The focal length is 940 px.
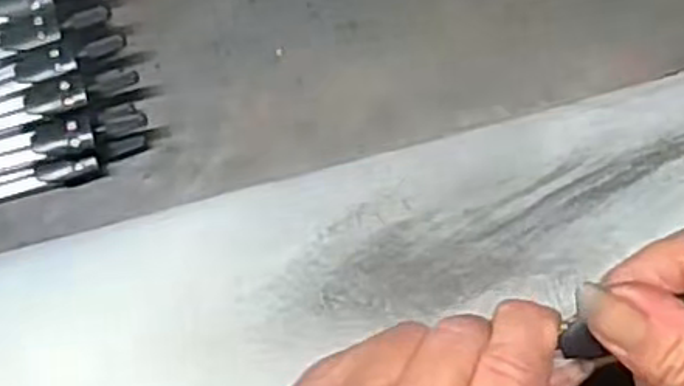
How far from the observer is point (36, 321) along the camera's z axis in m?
0.338

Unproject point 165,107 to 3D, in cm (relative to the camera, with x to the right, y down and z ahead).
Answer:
(-6.7, -3.3, 36.3)

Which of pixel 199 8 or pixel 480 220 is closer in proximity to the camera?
pixel 480 220

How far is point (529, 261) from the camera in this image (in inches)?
13.03

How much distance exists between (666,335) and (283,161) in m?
0.167

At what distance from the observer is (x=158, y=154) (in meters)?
0.360

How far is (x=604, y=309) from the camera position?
239 mm

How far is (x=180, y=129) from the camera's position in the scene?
362 mm

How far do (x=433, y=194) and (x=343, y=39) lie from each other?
7.4 centimetres

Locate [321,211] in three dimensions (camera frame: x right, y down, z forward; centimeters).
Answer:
(-0.7, 0.7, 34.1)

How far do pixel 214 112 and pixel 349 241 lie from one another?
75mm

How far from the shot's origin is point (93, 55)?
352 millimetres

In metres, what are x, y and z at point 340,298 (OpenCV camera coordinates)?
(0.000, 0.037, 0.333)

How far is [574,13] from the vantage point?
0.358 metres

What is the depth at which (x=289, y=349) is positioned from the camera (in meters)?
0.331

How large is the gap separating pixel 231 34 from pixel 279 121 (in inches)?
1.59

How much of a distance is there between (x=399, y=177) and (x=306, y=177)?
0.034m

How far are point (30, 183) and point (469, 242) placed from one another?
0.163 meters

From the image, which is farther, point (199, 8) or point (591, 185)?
point (199, 8)

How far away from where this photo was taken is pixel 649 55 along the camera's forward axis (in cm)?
35.0
